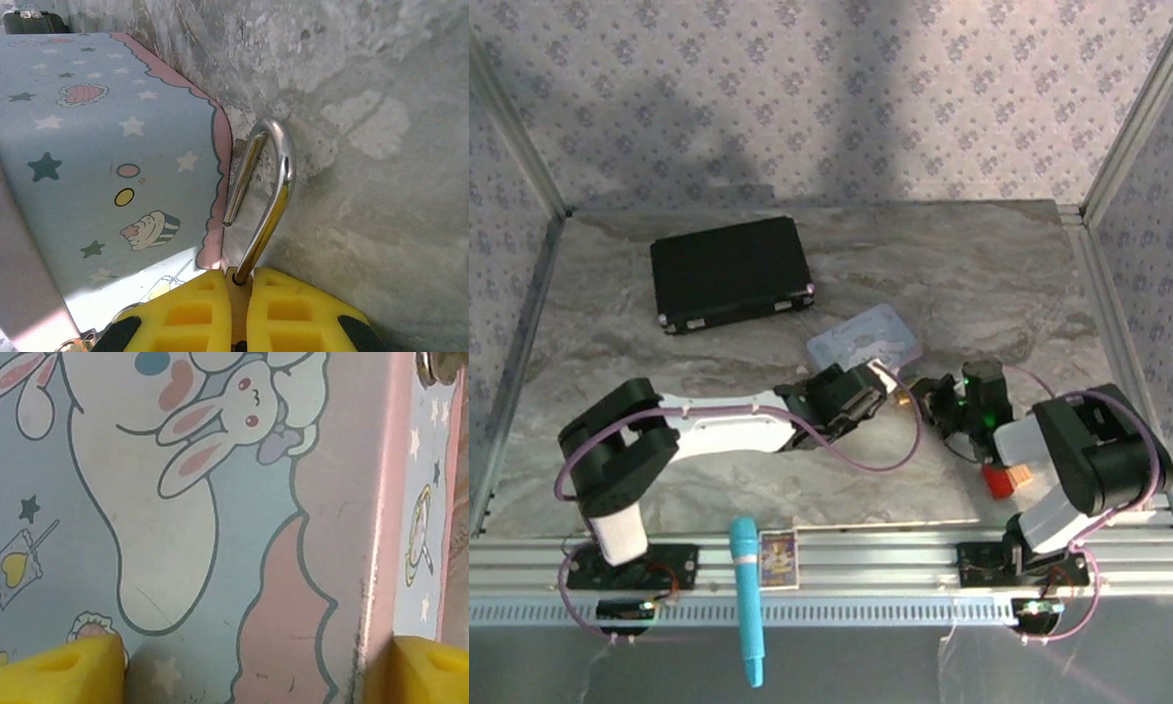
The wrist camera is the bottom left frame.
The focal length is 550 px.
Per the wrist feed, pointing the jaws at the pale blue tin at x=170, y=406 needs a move up.
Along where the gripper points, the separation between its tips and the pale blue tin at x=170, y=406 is 2.2 centimeters.
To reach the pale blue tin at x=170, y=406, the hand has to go left.
